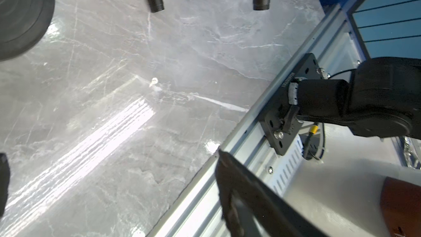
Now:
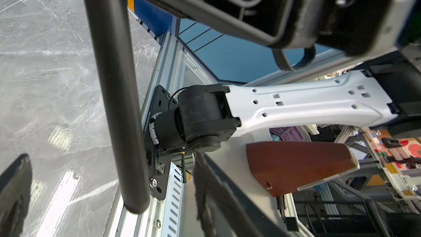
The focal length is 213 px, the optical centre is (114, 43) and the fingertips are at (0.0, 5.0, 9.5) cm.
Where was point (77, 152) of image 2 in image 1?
[221, 64]
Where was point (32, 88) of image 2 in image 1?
out of view
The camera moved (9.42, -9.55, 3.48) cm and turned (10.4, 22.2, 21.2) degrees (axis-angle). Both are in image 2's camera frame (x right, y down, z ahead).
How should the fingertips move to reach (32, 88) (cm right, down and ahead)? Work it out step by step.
Match in image 1: out of view, so can't triangulate
Depth ≈ 31.1 cm
Right of the camera ≈ -12.0 cm
Down from the camera ≈ 6.1 cm
From the fingertips = (right, down, depth) − fingertips = (-12.0, 6.1, 31.1) − (0.0, 5.0, 9.5) = (-12.0, 1.1, 21.6) cm
Between the fingers? no
